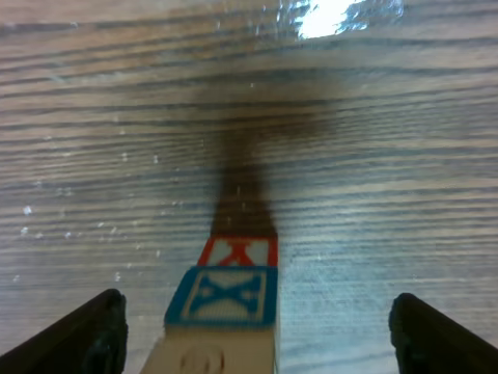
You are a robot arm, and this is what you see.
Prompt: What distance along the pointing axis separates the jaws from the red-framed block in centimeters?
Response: 3.9

